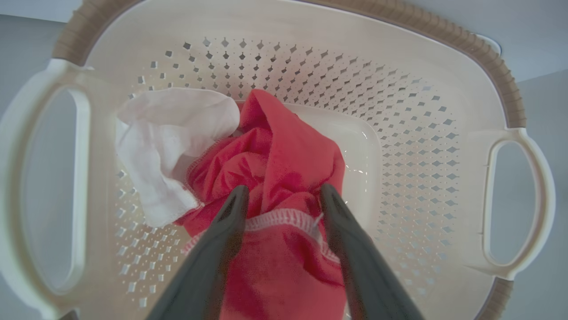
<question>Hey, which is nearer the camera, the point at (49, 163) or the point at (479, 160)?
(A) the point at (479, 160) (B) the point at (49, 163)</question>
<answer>(A) the point at (479, 160)</answer>
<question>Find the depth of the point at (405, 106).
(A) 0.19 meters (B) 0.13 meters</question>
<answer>(A) 0.19 meters</answer>
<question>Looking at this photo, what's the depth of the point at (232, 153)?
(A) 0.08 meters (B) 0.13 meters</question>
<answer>(B) 0.13 meters</answer>
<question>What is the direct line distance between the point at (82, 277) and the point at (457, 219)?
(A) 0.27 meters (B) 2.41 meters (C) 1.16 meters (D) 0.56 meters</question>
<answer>(A) 0.27 meters</answer>
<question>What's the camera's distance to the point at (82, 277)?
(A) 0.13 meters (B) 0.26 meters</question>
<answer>(A) 0.13 meters</answer>
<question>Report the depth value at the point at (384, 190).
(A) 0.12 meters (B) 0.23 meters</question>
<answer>(B) 0.23 meters</answer>
